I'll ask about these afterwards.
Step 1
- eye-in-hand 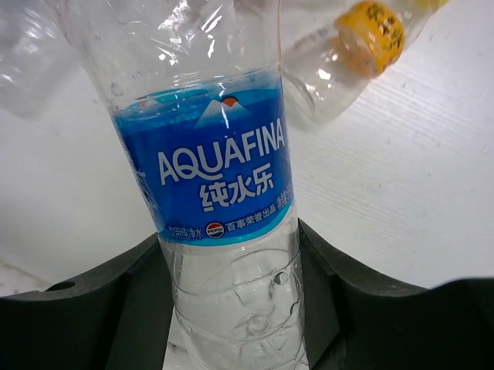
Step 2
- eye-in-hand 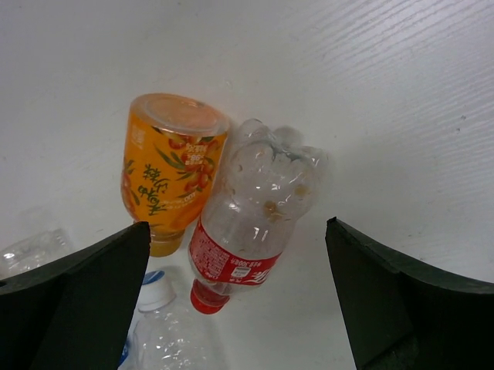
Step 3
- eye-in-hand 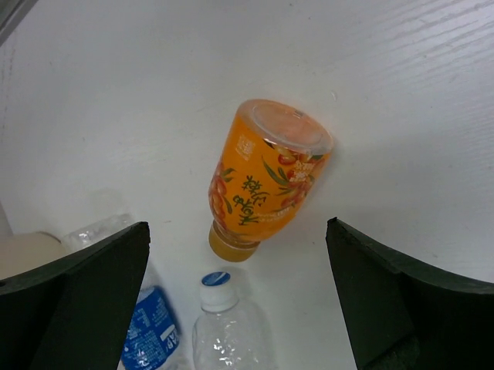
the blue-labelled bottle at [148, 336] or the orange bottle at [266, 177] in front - the orange bottle
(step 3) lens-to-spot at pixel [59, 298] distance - 78 millimetres
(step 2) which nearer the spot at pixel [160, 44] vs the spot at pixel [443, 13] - the spot at pixel [443, 13]
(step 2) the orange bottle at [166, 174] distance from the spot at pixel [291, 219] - 80 millimetres
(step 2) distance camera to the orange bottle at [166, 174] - 182 millimetres
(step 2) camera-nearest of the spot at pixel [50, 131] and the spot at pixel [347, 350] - the spot at pixel [347, 350]
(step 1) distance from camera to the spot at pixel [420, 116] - 275 millimetres
